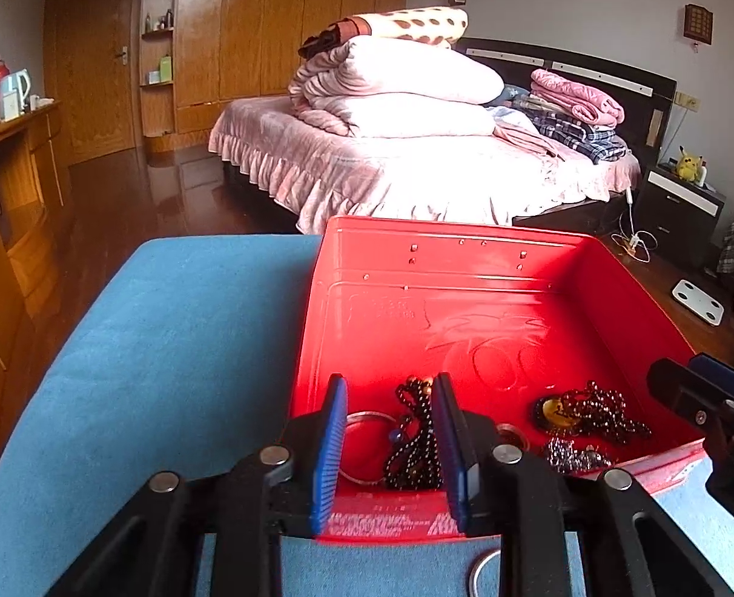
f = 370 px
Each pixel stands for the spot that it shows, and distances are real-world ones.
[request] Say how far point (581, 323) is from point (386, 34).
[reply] Around 1.02 m.
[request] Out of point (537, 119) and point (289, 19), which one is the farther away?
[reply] It would be point (289, 19).
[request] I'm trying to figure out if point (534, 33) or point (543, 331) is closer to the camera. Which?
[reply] Point (543, 331) is in front.
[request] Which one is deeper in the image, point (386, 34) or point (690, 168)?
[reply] Point (690, 168), I'd say.
